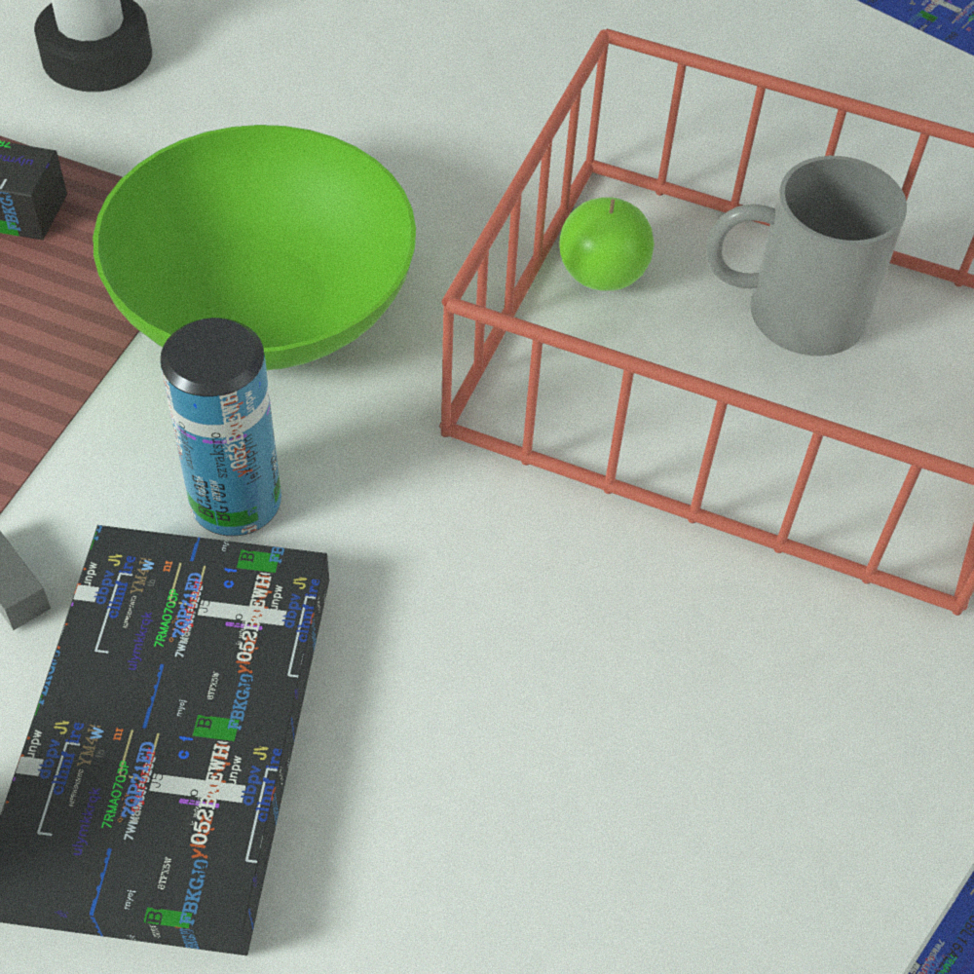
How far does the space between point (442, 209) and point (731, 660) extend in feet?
1.26

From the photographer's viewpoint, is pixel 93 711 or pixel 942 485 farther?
pixel 942 485

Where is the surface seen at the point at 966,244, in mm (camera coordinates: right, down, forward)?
(326, -165, 1040)

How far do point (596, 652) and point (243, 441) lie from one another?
224 mm

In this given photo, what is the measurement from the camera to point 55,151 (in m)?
1.00

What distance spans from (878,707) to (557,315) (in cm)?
32.6

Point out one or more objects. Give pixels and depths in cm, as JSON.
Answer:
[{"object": "bowl", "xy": [257, 239], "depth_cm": 100.7}, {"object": "mug", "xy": [813, 269], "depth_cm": 91.8}]

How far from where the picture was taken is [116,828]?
739 millimetres

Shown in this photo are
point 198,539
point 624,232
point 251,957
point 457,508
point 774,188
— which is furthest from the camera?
point 774,188

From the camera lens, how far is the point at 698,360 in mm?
969

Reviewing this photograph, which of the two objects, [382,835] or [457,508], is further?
[457,508]

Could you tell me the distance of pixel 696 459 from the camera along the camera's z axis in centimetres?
92.3

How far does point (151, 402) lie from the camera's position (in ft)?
3.06

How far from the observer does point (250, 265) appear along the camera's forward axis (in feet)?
3.27

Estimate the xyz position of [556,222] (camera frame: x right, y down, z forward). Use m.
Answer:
(0.047, -0.177, 1.024)

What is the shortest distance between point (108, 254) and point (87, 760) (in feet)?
1.09

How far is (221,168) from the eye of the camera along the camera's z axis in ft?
3.29

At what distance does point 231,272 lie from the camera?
99.1 cm
